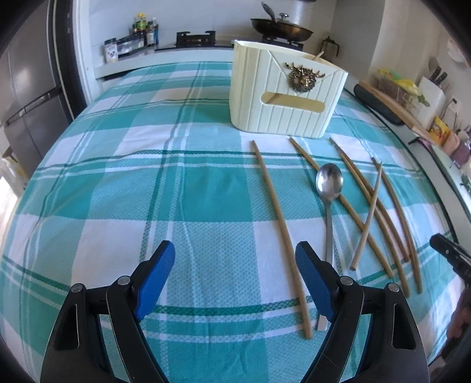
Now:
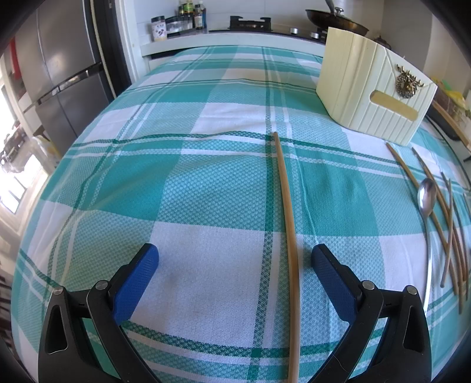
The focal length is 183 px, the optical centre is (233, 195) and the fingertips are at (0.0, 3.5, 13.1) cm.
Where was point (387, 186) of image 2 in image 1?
[276, 177]
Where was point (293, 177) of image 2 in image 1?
[176, 180]
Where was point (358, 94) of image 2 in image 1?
[248, 98]
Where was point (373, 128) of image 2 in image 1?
[273, 127]
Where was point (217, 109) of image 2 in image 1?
[136, 132]
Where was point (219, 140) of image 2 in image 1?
[129, 158]
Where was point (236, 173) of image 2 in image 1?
[135, 182]
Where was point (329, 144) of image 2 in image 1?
[219, 149]
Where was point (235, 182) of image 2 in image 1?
[134, 188]
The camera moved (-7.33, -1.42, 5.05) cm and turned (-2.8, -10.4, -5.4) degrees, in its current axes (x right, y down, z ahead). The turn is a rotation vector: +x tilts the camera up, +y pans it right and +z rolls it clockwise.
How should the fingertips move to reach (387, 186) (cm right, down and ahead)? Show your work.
Match in image 1: (276, 177)
Lens distortion: too large to triangulate
Depth by eye ≈ 13.8 cm
Right of the camera ≈ 15.8 cm
Down from the camera ≈ -0.9 cm
From the fingertips = (right, down, depth) − fingertips = (15.8, -0.9, 13.8) − (0.0, 3.5, 13.1) = (15.8, -4.4, 0.7) cm
Would the fingertips close on that exact spot? no
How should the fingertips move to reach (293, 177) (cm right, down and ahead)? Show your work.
Match in image 1: (176, 180)
Lens distortion: too large to triangulate
Depth by eye ≈ 14.2 cm
Right of the camera ≈ 4.9 cm
Down from the camera ≈ -1.4 cm
From the fingertips = (right, down, depth) − fingertips = (4.9, -1.4, 14.2) − (0.0, 3.5, 13.1) = (4.9, -4.9, 1.1) cm
Would the fingertips close on that exact spot? no
